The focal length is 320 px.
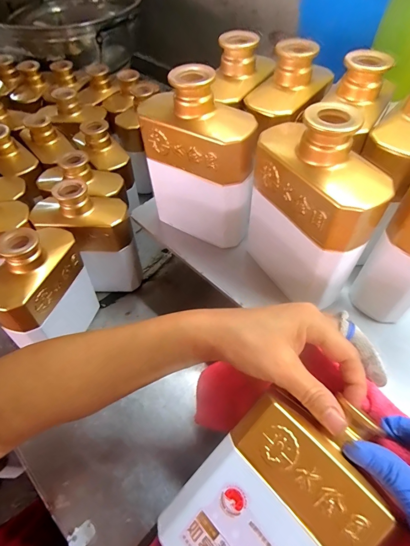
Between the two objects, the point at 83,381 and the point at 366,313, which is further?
the point at 366,313

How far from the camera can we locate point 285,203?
0.255 metres

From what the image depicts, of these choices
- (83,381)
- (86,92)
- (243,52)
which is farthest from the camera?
(86,92)

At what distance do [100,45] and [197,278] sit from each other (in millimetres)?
501

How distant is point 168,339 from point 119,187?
0.819 feet

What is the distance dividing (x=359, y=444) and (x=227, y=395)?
0.137 metres

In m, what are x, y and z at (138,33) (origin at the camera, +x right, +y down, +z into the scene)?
(-0.139, -0.500, 0.663)

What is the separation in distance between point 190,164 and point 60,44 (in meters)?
0.526

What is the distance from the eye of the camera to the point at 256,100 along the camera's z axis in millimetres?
301

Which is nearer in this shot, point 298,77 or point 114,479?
point 298,77

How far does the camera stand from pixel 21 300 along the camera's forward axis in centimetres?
30.5

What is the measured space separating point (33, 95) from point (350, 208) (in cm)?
58.3

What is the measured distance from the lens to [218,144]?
0.848 ft

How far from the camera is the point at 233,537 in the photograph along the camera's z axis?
0.697 ft

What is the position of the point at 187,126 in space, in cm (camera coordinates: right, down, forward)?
(-1.5, -12.6, 27.3)

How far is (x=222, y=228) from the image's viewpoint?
1.117 ft

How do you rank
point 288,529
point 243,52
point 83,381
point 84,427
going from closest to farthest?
point 288,529 → point 83,381 → point 243,52 → point 84,427

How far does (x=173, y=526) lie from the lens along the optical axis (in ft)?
0.752

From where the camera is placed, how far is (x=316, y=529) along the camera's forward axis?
0.196 m

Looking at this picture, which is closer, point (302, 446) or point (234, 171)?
point (302, 446)

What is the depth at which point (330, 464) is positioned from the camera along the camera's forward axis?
7.96 inches

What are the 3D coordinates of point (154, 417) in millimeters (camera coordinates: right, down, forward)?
(-58, 165, 363)

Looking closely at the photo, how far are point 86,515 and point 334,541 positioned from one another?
238 millimetres
